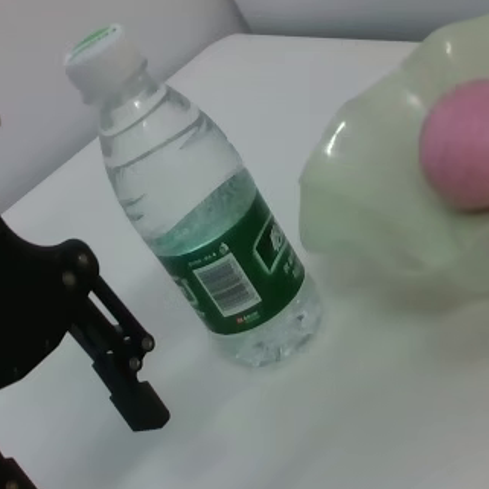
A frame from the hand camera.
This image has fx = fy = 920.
What's the overall length of the bottle? (in mm)

180 mm

The plate is how far from the camera? (in mm)

481 mm

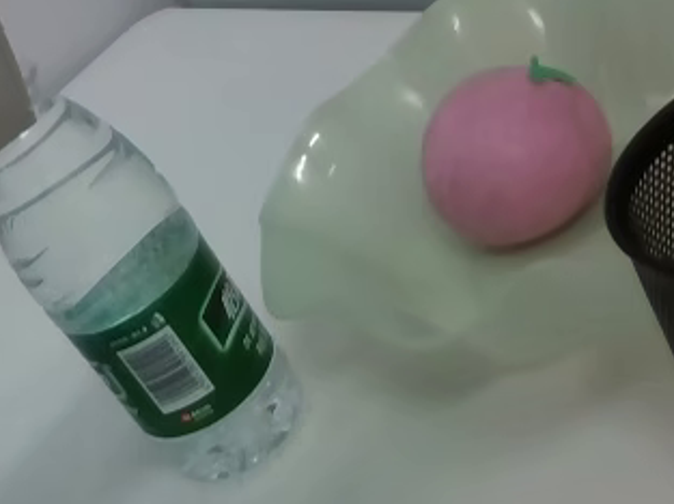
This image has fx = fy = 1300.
The pink peach is how far from the camera? (in mm)

445 mm

